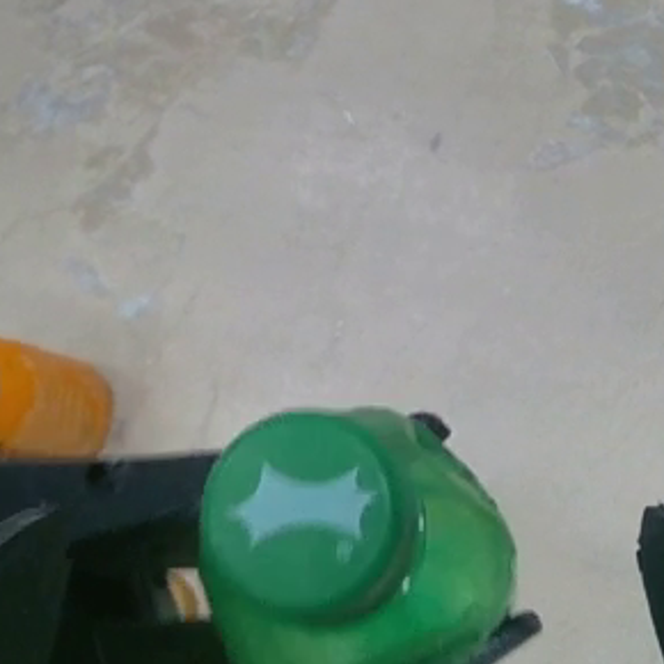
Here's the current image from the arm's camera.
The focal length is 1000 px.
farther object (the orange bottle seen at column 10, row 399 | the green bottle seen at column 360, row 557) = the orange bottle
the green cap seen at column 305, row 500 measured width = 2.9 cm
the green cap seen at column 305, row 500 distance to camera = 13.3 cm
